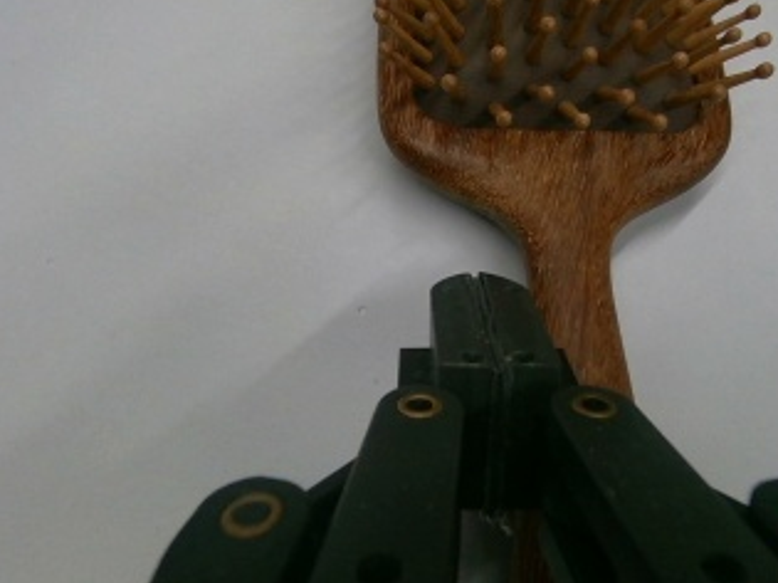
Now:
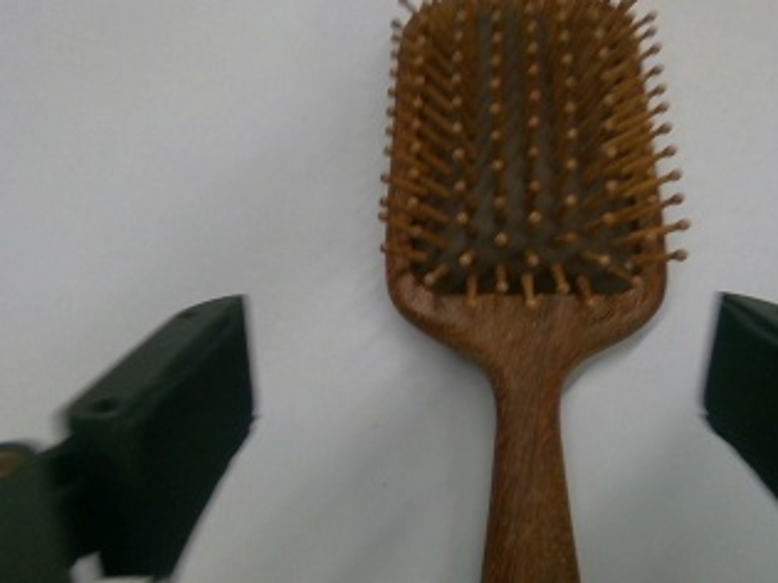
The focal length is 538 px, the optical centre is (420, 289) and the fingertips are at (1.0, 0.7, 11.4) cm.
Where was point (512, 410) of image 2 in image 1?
[554, 266]
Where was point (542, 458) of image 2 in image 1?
[596, 325]
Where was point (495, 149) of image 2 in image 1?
out of view
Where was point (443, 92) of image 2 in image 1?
out of view
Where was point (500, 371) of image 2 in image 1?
[534, 220]
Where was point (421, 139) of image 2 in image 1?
out of view
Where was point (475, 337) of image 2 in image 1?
[499, 179]
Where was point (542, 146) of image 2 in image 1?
out of view
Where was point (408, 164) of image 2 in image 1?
out of view
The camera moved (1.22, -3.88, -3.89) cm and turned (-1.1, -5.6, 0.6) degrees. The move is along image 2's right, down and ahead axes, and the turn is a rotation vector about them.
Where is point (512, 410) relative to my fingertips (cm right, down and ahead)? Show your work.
Match in image 1: (554, 266)
Lens distortion: small
Corrected for the turn = (554, 266) rotated by (1.1, 5.6, -0.6) degrees = (611, 253)
Shift in y = 253 - 410 = -157 px
Pixels from centre = 253 - 289 = -36 px
Depth = (focal length × move down - pixels from centre × move ahead) / shift = (538 × (-3.88) - (-36) × (-3.89)) / (-157) = (-2087.44 - 140.04) / (-157) = -2227.48 / (-157) = 14.2 cm
Right of the camera = (x - centre x) × depth / focal length = (512 - 420) × 14.2 / 538 = 2.4 cm
Down from the camera = (y - centre y) × depth / focal length = (410 - 289) × 14.2 / 538 = 3.2 cm
From the fingertips = (right, down, depth) - fingertips = (2.4, 3.2, 14.2) - (1.0, 0.7, 11.4) = (1.4, 2.5, 2.8) cm
Between the fingers? no
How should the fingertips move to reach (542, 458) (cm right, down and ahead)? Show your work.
Match in image 1: (596, 325)
Lens distortion: small
Corrected for the turn = (596, 325) rotated by (1.1, 5.6, -0.6) degrees = (656, 314)
Shift in y = 314 - 458 = -144 px
Pixels from centre = 314 - 289 = 25 px
Depth = (focal length × move down - pixels from centre × move ahead) / shift = (538 × (-3.88) - 25 × (-3.89)) / (-144) = (-2087.44 - (-97.25)) / (-144) = -1990.19 / (-144) = 13.8 cm
Right of the camera = (x - centre x) × depth / focal length = (542 - 420) × 13.8 / 538 = 3.1 cm
Down from the camera = (y - centre y) × depth / focal length = (458 - 289) × 13.8 / 538 = 4.3 cm
From the fingertips = (right, down, depth) - fingertips = (3.1, 4.3, 13.8) - (1.0, 0.7, 11.4) = (2.1, 3.6, 2.4) cm
Between the fingers? no
